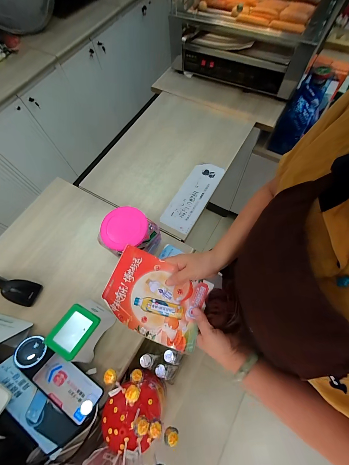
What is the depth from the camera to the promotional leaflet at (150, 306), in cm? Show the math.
Edge pixels: (104, 289), (197, 334)
Physical size across the line of sight ≈ 21.0 cm
Apparent size = √((197 − 104)² + (334 − 289)²) = 103 px
Focal length ≈ 210 px
Depth = focal length × physical size ÷ apparent size = 210 × 21.0 ÷ 103 = 42.8 cm
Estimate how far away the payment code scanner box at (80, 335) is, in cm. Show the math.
Edge pixels: (97, 303), (63, 358)
Physical size across the line of sight ≈ 16.3 cm
Apparent size = √((97 − 63)² + (358 − 303)²) = 65 px
Depth = focal length × physical size ÷ apparent size = 210 × 16.3 ÷ 65 = 52.7 cm
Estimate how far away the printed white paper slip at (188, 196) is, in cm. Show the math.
Edge pixels: (212, 164), (172, 229)
Physical size across the line of sight ≈ 26.3 cm
Apparent size = √((212 − 172)² + (229 − 164)²) = 76 px
Depth = focal length × physical size ÷ apparent size = 210 × 26.3 ÷ 76 = 72.7 cm
